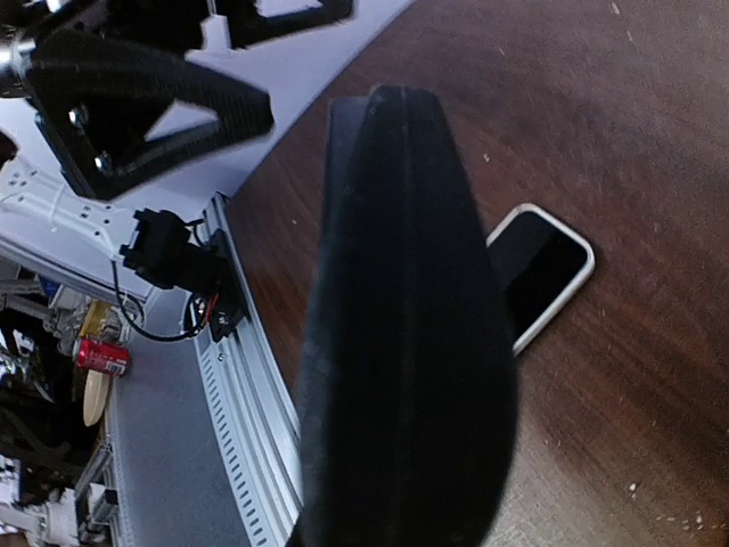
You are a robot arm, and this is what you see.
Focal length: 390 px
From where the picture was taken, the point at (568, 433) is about twenty centimetres away.
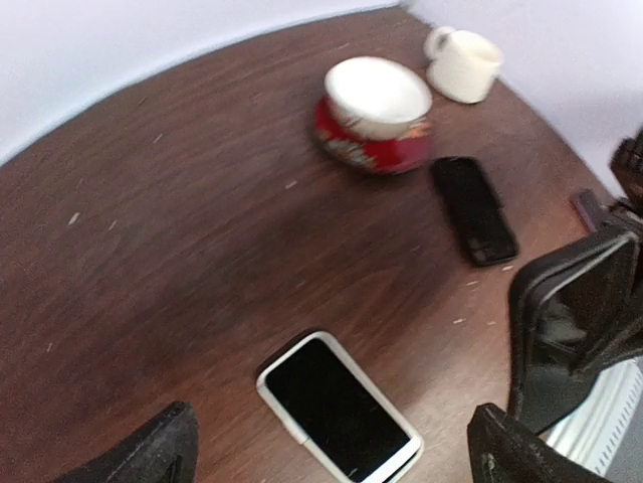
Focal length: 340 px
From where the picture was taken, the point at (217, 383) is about twenty-seven centimetres away.
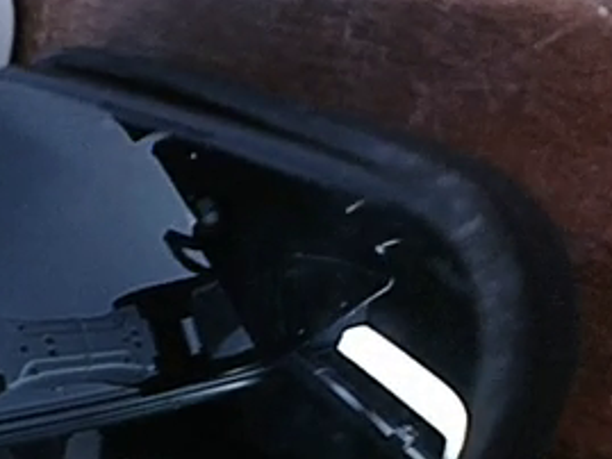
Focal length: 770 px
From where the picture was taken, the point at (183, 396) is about eight centimetres away.
